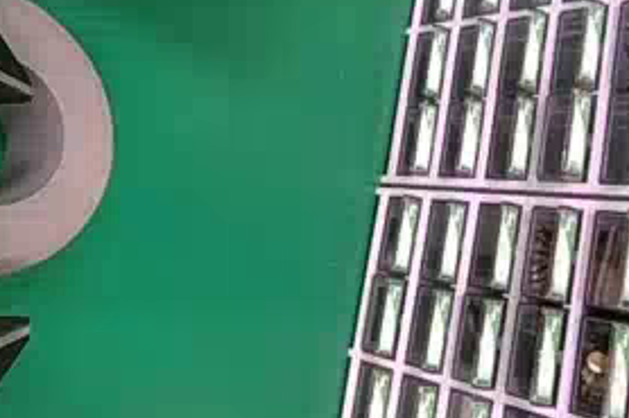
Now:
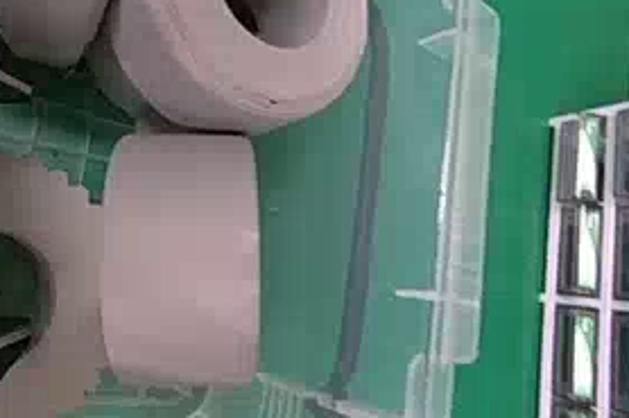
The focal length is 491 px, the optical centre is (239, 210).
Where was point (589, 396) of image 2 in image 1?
[437, 91]
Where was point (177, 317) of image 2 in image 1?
out of view
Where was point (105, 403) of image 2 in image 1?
out of view
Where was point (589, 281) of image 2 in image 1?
[447, 8]
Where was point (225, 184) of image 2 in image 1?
out of view
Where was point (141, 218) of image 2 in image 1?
out of view
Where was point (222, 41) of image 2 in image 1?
out of view
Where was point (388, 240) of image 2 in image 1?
out of view
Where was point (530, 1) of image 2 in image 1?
out of view
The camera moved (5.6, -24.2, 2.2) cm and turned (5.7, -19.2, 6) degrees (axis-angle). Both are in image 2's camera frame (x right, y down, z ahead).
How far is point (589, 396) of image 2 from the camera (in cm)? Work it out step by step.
Match in image 1: (437, 91)
Lens distortion: small
Corrected for the turn = (437, 91) rotated by (-5.7, 19.2, -6) degrees = (644, 88)
Disparity in y = 88 - 396 = -308 px
Pixels from centre = 88 - 210 = -122 px
Depth = (focal length · move down - pixels from centre · move ahead) / disparity = (491 · (-24.2) - (-122) · 2.2) / (-308) = (-11882.2 - (-268.4)) / (-308) = -11613.8 / (-308) = 37.7 cm
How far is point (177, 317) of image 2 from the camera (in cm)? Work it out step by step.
Match in image 1: out of view, so can't triangulate
Estimated depth ≈ 15.1 cm
